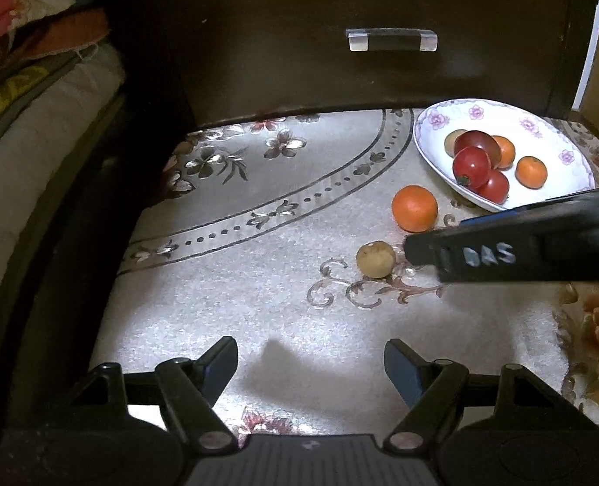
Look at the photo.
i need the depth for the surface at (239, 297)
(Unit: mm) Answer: around 214 mm
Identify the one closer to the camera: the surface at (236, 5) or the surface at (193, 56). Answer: the surface at (236, 5)
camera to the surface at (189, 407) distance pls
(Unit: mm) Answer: around 69 mm
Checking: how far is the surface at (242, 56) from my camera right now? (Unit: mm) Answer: around 290 mm
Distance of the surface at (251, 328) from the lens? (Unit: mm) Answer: around 198 mm
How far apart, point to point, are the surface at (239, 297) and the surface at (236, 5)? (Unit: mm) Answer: around 268 mm
